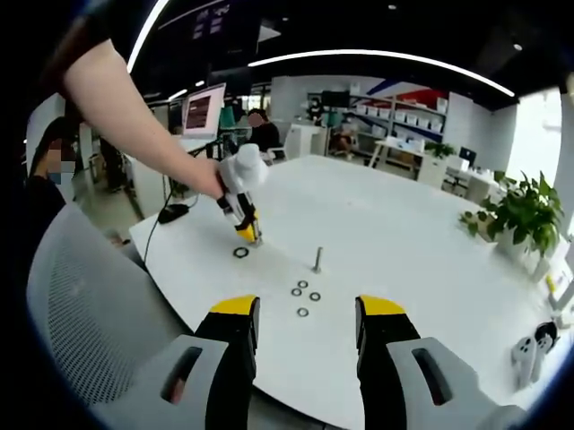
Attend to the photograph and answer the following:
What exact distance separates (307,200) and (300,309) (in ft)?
1.349

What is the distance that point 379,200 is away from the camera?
0.687 m

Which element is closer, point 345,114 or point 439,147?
point 439,147

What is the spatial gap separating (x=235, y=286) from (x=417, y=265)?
40.6 centimetres

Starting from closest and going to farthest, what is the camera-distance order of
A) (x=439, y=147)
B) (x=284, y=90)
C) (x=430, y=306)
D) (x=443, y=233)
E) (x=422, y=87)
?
(x=430, y=306)
(x=443, y=233)
(x=439, y=147)
(x=422, y=87)
(x=284, y=90)

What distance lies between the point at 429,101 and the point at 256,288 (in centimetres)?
571.1

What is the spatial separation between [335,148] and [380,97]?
217.1 cm

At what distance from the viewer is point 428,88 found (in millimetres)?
3378

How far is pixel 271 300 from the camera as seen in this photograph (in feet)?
0.982

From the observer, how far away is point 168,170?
0.246 meters

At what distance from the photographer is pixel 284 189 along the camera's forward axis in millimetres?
714

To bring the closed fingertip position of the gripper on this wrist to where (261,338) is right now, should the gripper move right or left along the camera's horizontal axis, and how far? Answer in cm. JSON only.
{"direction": "left", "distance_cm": 6.9}

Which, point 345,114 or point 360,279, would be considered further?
point 345,114

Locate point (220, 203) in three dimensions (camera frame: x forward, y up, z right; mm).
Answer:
(318, 19, -143)

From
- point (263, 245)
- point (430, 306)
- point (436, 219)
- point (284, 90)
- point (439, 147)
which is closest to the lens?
point (430, 306)

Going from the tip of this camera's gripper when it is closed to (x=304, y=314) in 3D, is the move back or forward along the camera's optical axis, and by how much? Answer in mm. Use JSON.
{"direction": "forward", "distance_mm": 151}

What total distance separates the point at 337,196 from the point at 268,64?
6848 millimetres

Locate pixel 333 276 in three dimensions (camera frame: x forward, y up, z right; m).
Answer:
(0.356, -0.122, 0.065)

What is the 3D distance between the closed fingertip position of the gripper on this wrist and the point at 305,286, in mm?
218

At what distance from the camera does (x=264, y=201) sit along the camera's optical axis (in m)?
0.618

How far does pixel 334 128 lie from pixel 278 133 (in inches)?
89.47

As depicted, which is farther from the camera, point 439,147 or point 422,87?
point 422,87

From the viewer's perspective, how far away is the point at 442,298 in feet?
0.947

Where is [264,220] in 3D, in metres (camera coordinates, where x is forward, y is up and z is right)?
(0.517, -0.017, -0.099)

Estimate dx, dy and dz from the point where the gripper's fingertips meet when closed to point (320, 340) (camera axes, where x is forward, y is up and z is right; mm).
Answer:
(109, -134, 19)

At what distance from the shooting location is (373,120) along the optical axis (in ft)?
14.933

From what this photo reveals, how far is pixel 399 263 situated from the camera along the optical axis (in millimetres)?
389
